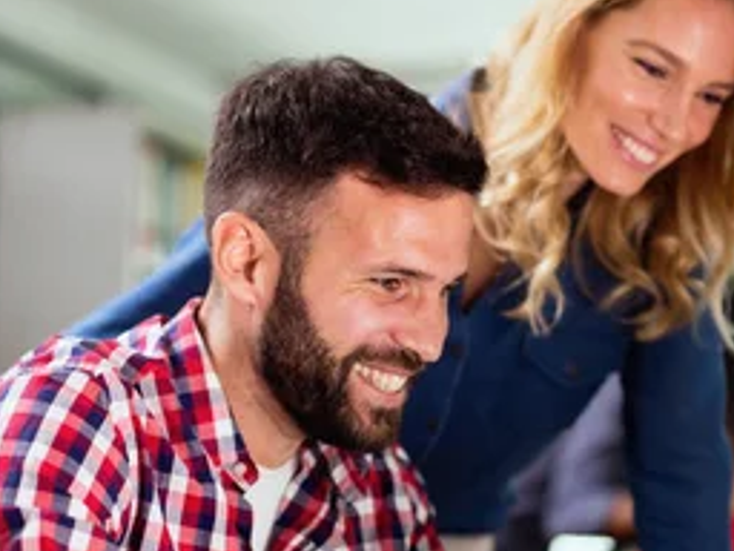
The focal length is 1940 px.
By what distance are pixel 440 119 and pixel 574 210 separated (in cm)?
62

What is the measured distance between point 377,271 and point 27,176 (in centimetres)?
496

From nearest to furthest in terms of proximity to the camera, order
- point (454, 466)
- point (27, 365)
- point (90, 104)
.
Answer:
point (27, 365)
point (454, 466)
point (90, 104)

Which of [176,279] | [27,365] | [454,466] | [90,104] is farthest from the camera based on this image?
[90,104]

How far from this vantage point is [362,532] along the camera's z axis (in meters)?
1.45

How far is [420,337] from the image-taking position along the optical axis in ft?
4.38

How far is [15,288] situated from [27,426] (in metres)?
5.01

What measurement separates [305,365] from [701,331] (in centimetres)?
76

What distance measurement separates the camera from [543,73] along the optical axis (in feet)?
6.20

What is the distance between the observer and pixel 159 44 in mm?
7021

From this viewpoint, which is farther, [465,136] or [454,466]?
[454,466]

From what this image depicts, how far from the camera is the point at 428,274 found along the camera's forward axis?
1.32 meters

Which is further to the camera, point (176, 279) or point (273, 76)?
point (176, 279)

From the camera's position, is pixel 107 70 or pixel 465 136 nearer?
pixel 465 136

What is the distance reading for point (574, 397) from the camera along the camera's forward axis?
2.03 meters

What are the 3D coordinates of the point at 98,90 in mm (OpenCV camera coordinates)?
(-948, -652, 6916)

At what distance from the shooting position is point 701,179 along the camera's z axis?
6.41ft

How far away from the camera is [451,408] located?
6.60 ft

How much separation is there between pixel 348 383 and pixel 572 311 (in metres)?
0.67

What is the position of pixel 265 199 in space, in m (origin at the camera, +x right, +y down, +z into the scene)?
(-0.07, -0.05, 1.38)

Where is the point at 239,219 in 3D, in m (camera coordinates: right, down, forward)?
(-0.09, -0.04, 1.38)

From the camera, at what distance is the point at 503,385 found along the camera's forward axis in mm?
2001

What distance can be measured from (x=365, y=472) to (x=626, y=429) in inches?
23.6
